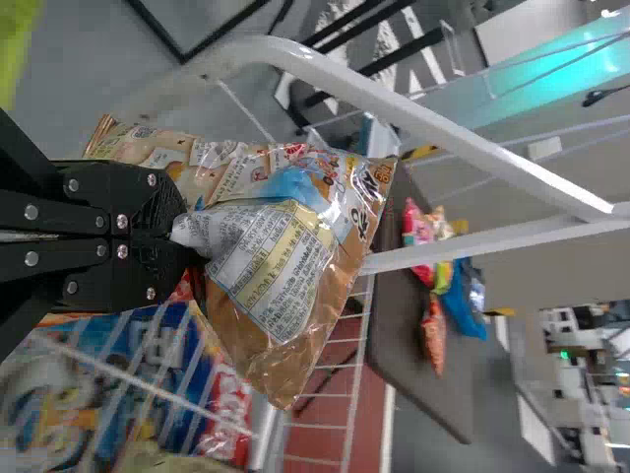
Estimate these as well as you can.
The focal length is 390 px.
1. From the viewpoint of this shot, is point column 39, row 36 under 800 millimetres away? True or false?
False.
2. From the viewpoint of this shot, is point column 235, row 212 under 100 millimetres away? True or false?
False.
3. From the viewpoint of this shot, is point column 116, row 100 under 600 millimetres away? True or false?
False.
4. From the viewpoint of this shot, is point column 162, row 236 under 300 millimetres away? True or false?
True.
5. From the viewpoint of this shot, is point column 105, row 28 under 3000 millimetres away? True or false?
True.
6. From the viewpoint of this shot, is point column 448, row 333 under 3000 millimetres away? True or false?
True.
